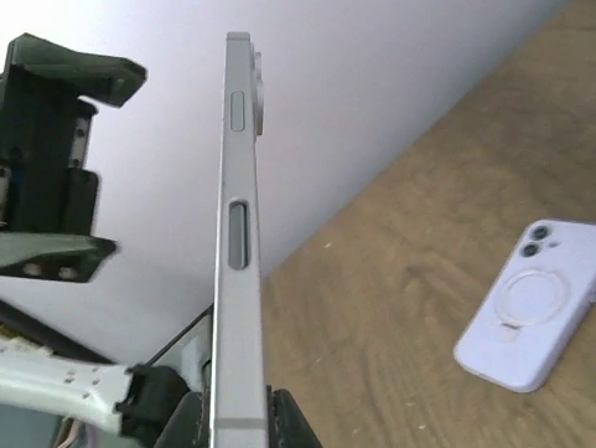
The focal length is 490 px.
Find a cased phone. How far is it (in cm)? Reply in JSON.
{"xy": [545, 288], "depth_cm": 39.2}
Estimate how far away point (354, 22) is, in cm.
66.1
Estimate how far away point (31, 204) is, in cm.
28.6
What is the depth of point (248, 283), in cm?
8.4
